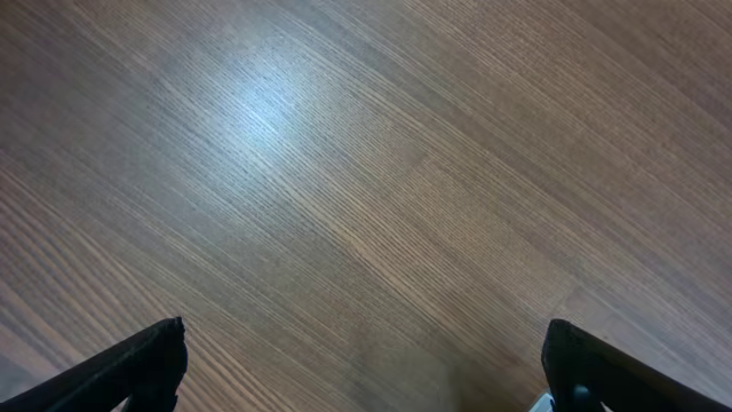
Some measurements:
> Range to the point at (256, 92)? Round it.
30 centimeters
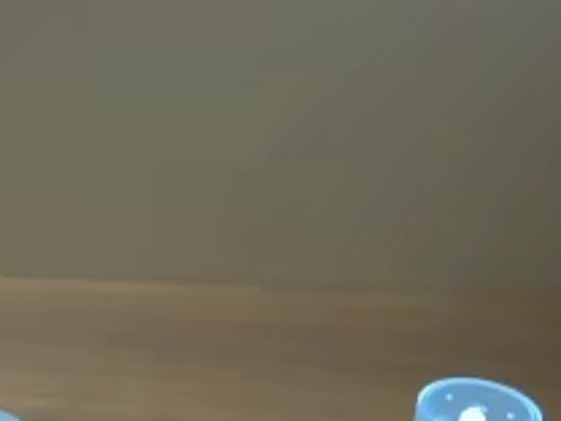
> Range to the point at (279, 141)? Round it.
60 centimeters
